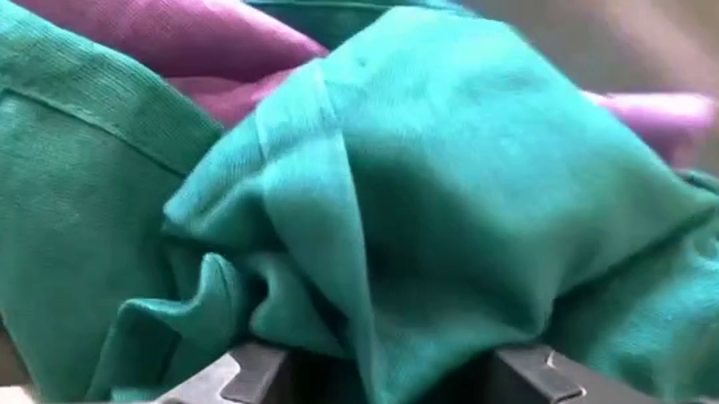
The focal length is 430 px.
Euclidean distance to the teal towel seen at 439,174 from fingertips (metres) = 0.044
